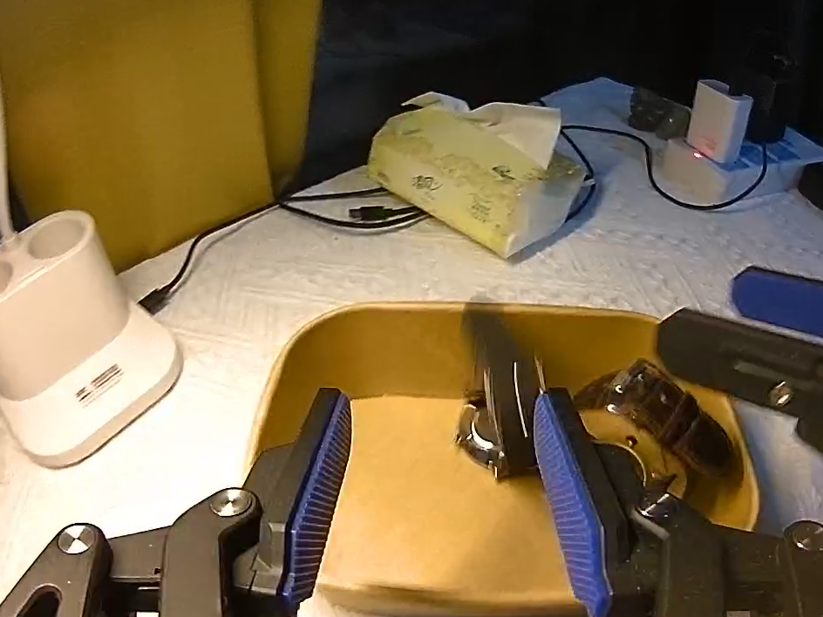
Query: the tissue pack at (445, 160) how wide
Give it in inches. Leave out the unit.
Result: 2.9
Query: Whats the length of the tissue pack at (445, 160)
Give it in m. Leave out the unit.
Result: 0.130
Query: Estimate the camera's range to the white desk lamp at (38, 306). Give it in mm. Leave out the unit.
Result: 202
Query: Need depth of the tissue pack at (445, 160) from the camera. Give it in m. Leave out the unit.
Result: 0.320
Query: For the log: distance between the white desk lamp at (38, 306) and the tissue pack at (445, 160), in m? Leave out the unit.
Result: 0.241
